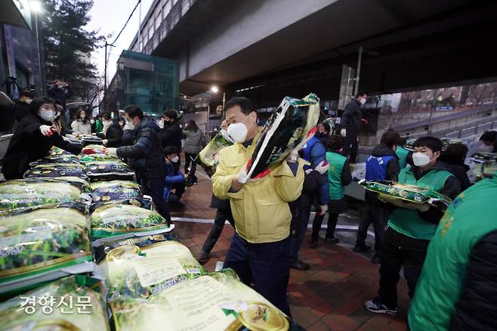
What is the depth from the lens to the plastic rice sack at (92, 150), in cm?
334.0
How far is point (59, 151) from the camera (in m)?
3.015
